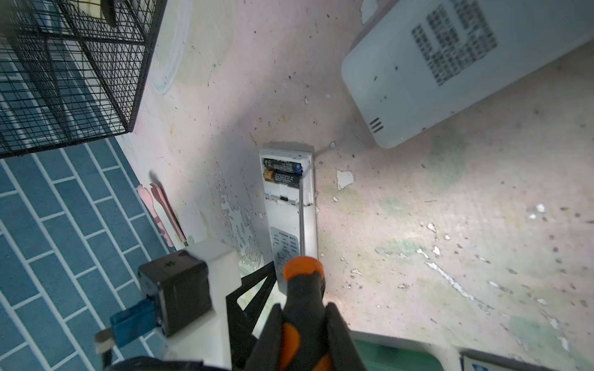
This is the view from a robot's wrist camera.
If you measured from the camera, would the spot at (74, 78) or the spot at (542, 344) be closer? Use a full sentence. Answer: In the depth comparison of the spot at (74, 78) and the spot at (542, 344), the closer one is the spot at (542, 344).
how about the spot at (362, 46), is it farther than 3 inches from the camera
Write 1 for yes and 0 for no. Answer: 1
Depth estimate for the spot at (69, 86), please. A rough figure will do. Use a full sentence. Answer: Seen from the camera, the spot at (69, 86) lies at a depth of 18 inches.
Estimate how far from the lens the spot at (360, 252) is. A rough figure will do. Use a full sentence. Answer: The depth of the spot at (360, 252) is 7 inches.
